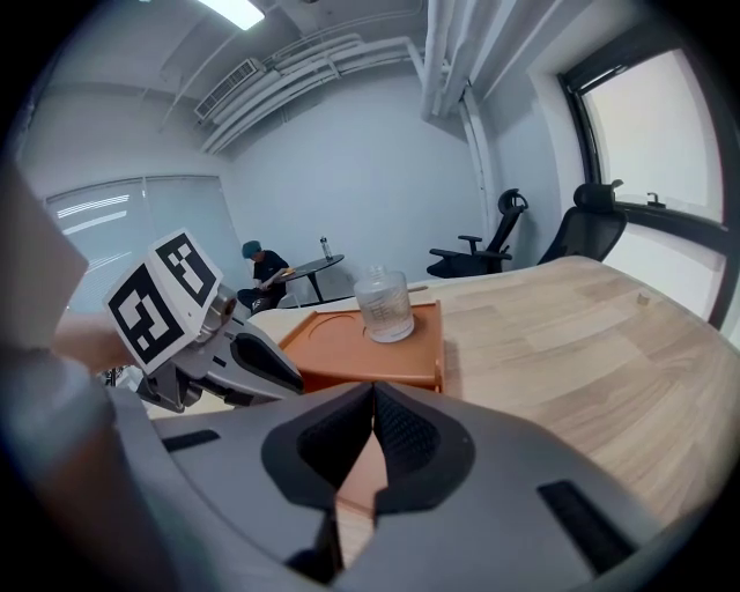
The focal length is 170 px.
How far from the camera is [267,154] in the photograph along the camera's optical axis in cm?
170.5

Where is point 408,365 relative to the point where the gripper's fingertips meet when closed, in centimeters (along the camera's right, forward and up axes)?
(4.5, 6.8, -2.1)

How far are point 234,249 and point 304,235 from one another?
1.052 metres

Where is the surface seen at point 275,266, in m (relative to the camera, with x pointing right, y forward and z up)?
(-1.139, 1.882, 0.335)

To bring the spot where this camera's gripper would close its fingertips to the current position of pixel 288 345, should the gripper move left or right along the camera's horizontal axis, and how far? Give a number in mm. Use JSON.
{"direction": "left", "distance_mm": 131}

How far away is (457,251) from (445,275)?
2.204ft

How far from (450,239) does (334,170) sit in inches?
60.29

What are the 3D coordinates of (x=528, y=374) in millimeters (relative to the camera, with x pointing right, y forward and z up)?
(207, 174, -105)

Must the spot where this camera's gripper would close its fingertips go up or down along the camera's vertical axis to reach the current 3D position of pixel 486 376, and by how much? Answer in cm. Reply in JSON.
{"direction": "down", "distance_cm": 5.6}

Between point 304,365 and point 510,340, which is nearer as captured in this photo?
point 304,365

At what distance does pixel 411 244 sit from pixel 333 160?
1.326 m

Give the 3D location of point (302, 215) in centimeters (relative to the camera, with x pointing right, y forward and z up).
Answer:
(-87.9, 198.2, 99.1)

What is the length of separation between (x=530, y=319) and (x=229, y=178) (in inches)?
131.68

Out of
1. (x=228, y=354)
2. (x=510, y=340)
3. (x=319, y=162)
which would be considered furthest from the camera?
(x=319, y=162)

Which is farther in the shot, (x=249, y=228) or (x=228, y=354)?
(x=249, y=228)

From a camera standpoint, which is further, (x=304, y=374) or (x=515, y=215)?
(x=515, y=215)

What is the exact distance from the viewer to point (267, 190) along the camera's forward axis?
1.891m

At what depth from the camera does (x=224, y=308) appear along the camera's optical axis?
12.8cm

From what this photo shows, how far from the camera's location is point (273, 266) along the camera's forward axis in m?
1.878

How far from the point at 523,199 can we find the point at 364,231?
1556 millimetres

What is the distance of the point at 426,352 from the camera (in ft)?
0.607

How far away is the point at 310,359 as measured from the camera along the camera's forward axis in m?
0.225

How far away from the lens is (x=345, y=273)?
7.299 feet

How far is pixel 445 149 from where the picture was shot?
4.731 ft

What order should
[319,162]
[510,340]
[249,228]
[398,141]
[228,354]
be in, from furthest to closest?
[249,228] > [319,162] > [398,141] > [510,340] > [228,354]

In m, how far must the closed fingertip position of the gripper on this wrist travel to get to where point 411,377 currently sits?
0.074

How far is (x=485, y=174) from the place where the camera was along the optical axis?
1.132 meters
